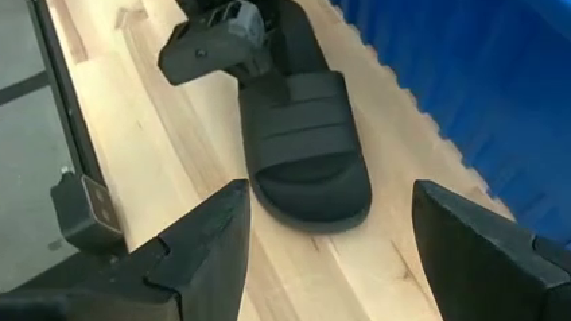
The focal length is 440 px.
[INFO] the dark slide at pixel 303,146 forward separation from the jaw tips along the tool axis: 215mm.
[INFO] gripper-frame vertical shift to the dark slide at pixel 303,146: 79mm down.
